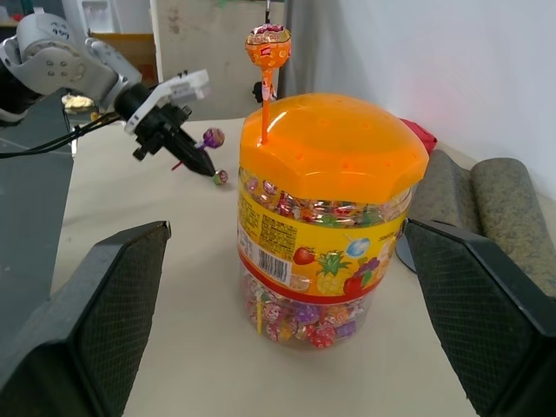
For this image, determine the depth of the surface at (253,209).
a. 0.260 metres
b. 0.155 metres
a
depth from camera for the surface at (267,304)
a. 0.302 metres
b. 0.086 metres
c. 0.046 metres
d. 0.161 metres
a
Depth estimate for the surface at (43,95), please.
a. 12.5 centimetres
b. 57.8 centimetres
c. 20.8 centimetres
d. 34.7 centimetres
d
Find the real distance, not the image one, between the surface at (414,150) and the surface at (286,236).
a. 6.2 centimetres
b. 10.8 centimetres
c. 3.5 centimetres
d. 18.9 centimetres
b
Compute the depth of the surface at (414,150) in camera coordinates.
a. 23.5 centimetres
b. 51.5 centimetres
a
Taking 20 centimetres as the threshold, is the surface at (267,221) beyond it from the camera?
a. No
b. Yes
b
